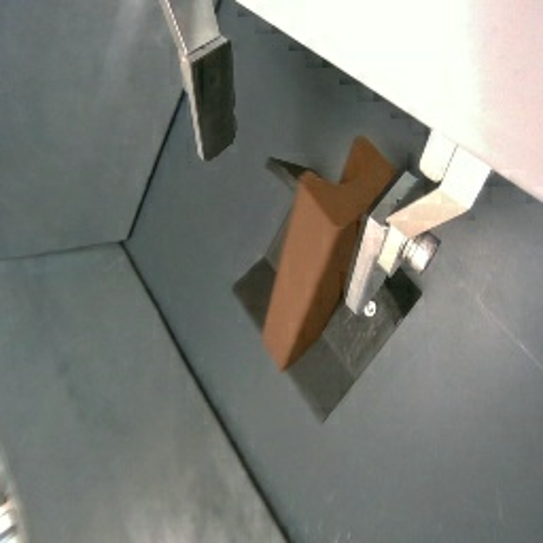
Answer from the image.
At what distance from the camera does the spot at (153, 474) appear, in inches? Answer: Approximately 13.8 in.
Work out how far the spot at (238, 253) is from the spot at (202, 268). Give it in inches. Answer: Approximately 2.1 in.
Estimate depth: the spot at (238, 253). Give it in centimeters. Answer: Approximately 34.6 cm.
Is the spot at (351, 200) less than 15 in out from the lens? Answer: Yes.
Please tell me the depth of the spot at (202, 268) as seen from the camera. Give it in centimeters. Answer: Approximately 37.6 cm.
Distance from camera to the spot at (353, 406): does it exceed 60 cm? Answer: No.
